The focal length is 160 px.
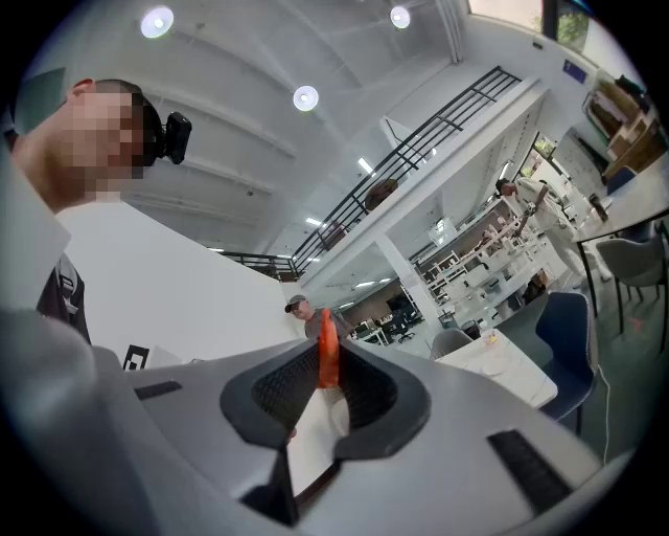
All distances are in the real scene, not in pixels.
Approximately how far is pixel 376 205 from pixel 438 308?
8.063ft

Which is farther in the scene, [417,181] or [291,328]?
[417,181]

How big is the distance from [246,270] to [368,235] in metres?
2.246

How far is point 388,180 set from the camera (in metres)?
3.033

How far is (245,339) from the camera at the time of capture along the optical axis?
1.083 meters

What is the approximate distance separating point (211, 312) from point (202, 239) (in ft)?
18.257

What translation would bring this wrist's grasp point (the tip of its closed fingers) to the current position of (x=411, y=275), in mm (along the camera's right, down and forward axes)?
(1341, 145, 2385)

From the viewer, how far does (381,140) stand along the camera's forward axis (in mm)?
4336

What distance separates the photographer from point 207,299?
1.046 m

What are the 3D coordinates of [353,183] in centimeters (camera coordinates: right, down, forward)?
(82.2, -306.3, 559.9)

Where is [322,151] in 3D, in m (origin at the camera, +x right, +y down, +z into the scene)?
(-0.285, -3.292, 4.027)

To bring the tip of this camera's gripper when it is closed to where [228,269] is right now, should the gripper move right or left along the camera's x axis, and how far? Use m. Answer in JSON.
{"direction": "left", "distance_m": 1.014}

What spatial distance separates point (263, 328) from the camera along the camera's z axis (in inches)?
50.51

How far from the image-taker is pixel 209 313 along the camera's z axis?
996 mm

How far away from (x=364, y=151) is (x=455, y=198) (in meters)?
3.244

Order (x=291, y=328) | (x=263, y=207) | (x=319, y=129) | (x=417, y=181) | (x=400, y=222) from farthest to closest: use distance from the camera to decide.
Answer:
1. (x=263, y=207)
2. (x=319, y=129)
3. (x=400, y=222)
4. (x=417, y=181)
5. (x=291, y=328)

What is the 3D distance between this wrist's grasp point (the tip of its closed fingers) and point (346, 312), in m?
8.091

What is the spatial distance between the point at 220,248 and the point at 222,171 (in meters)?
3.248

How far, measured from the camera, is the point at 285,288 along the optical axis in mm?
3782

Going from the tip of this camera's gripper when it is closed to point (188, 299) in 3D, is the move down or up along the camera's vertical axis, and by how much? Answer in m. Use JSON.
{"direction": "down", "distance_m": 0.213}

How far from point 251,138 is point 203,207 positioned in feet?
8.406

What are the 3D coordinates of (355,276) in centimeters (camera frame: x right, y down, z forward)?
(78.0, 42.2, 514.3)

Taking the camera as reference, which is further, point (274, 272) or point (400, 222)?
point (274, 272)

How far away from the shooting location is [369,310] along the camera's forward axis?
23.761 ft

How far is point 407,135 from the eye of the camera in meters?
3.029

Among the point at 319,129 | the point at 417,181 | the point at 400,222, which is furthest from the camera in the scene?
the point at 319,129
